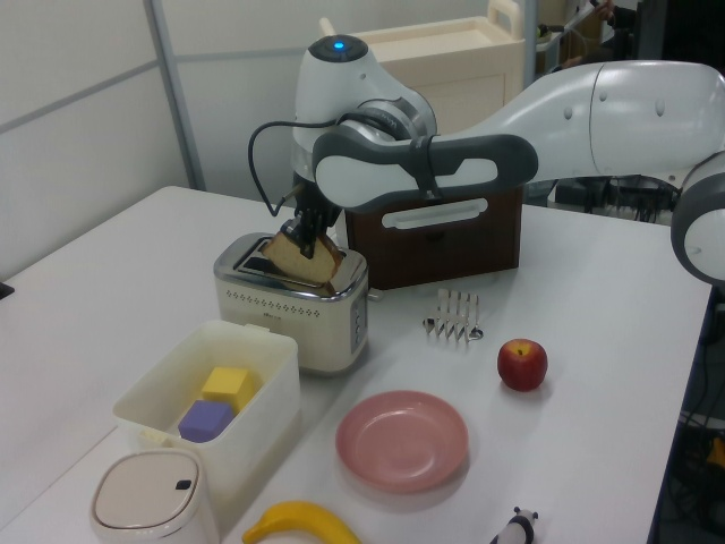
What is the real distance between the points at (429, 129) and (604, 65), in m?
0.220
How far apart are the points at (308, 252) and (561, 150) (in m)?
0.484
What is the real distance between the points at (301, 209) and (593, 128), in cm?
44.1
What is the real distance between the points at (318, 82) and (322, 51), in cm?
3.5
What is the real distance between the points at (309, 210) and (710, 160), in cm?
51.6
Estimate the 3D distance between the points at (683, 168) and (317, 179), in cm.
37.4
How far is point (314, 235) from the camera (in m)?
1.013
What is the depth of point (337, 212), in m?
1.047
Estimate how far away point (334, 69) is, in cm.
78.7
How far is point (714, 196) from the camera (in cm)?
57.7
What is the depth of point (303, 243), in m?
1.007
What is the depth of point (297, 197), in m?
0.960
